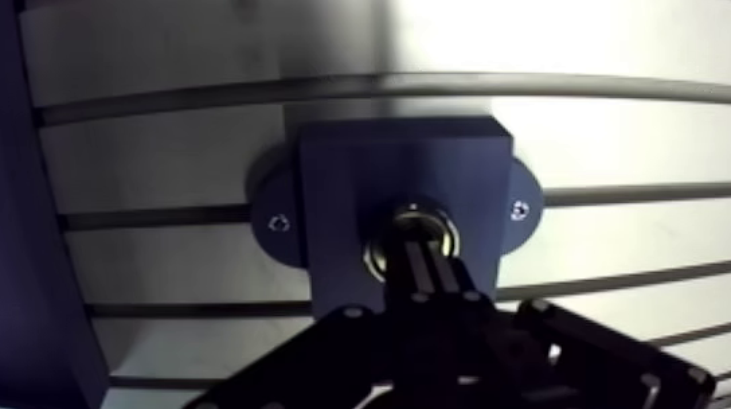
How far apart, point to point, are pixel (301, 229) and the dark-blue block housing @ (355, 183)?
Just about 3.1cm.
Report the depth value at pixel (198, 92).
18.8cm or so.
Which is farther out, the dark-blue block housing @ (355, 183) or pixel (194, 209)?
Pixel (194, 209) lies farther out.
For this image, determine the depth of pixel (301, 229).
Pixel (301, 229) sits about 19.5cm away.
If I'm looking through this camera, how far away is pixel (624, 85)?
19.9cm, roughly.
